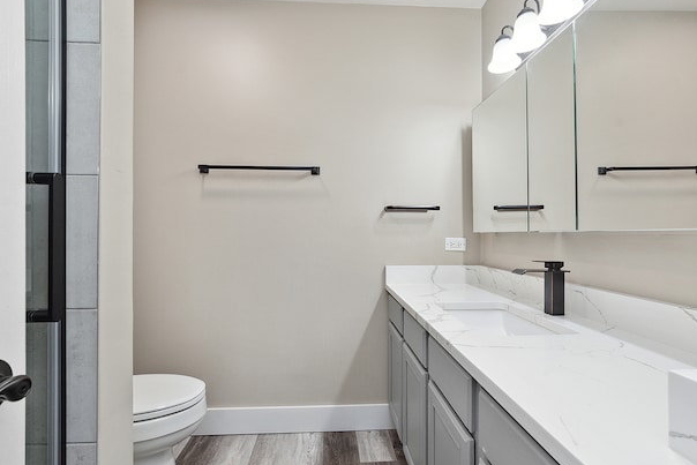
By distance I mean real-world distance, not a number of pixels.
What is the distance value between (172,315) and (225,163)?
0.93 m

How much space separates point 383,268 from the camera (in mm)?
2380

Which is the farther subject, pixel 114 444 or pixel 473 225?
pixel 473 225

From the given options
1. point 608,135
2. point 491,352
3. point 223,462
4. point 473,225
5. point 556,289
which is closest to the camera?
point 491,352

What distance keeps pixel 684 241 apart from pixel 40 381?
1.64m

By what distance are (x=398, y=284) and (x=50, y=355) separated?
5.60 ft

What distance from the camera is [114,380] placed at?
108 cm

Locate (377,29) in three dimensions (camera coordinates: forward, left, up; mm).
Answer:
(2395, -176, 1219)

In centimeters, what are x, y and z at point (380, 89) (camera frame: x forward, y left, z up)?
(239, -19, 86)

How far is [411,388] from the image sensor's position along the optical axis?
5.60 ft

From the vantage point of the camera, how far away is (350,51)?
2379mm

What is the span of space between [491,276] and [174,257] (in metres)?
1.79

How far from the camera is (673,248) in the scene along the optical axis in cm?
108

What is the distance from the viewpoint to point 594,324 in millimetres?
1296

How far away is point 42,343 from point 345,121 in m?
1.84

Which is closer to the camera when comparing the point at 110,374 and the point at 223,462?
the point at 110,374

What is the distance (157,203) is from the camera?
2.30 metres

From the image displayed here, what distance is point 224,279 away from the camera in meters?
2.32

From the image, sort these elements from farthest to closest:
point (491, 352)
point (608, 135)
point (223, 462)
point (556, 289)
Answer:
point (223, 462), point (556, 289), point (608, 135), point (491, 352)

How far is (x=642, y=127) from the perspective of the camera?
1069 millimetres

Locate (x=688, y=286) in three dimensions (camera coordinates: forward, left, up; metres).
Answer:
(1.04, -0.89, -0.14)

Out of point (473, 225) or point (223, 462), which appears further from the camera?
point (473, 225)

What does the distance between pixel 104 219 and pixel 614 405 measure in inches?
47.2
